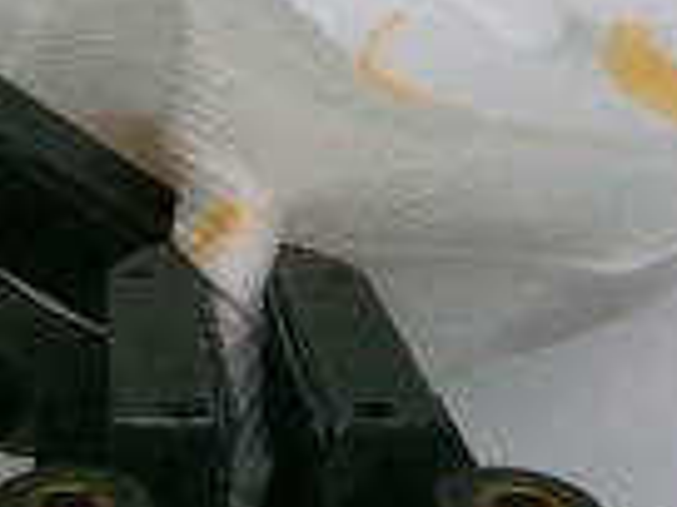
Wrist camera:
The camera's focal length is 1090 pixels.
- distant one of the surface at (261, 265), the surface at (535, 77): the surface at (535, 77)
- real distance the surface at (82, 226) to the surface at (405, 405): 0.05 m
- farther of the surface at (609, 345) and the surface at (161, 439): the surface at (609, 345)
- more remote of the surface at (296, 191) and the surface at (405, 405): the surface at (296, 191)
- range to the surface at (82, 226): 0.11 m
